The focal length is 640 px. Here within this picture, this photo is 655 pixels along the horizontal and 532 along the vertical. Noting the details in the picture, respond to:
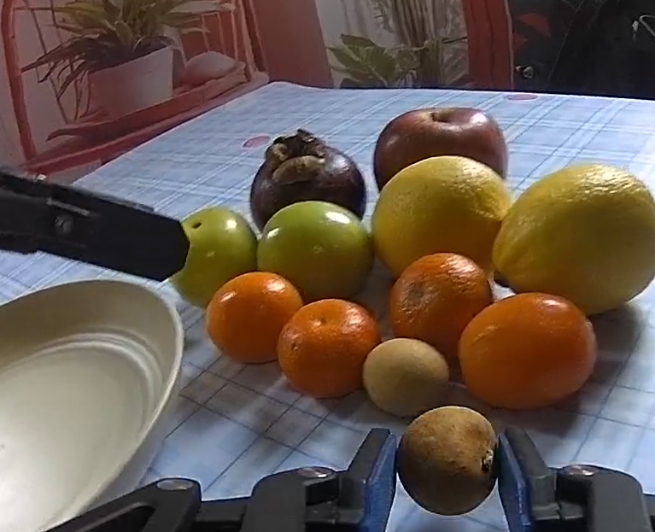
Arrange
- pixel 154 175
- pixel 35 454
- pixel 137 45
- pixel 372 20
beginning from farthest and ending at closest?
pixel 372 20, pixel 137 45, pixel 154 175, pixel 35 454

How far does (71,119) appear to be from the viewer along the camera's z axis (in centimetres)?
95.0

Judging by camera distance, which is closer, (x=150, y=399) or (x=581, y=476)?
(x=581, y=476)

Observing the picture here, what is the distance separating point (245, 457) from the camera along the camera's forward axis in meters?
0.212

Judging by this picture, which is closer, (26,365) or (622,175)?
(622,175)

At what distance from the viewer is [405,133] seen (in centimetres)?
29.5

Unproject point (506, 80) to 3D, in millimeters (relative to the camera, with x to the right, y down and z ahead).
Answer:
(352, -378, 1216)

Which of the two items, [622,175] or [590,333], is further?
[622,175]

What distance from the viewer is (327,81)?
109.5 cm

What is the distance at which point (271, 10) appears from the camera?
3.320 feet

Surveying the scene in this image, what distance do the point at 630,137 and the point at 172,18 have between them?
0.797m

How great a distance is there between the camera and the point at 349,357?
0.216 meters

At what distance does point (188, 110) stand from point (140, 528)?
99.7 cm

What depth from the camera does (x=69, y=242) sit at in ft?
0.467

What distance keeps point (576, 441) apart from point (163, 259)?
130 millimetres

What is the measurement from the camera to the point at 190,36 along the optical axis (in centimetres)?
97.5

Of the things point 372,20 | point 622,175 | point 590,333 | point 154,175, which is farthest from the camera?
point 372,20

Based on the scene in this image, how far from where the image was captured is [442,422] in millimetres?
140

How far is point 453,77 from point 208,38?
472 millimetres

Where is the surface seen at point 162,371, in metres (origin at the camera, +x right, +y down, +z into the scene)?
(-0.067, 0.041, 0.248)

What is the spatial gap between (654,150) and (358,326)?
24.0 centimetres

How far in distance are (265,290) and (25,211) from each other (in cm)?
12.3

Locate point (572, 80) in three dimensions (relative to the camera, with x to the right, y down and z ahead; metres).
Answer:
(0.483, -0.380, 1.184)
